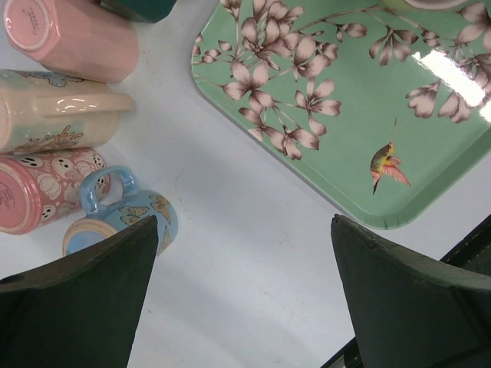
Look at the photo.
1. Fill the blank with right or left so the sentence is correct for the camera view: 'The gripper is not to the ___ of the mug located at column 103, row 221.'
left
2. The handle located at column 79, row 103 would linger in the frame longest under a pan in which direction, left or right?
left
